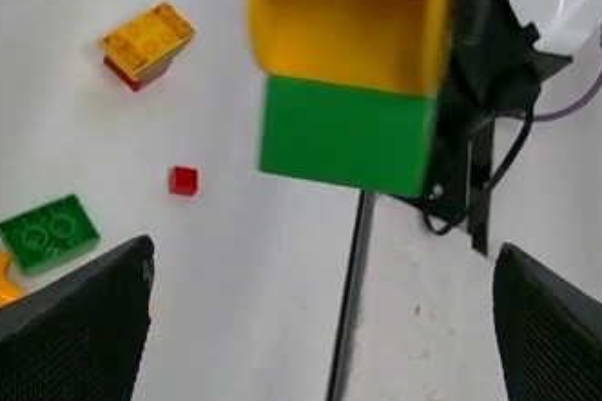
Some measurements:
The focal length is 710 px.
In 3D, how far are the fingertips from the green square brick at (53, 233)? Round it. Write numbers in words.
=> Twenty-nine centimetres.
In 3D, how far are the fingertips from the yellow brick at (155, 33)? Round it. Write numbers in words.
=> Thirty-seven centimetres.
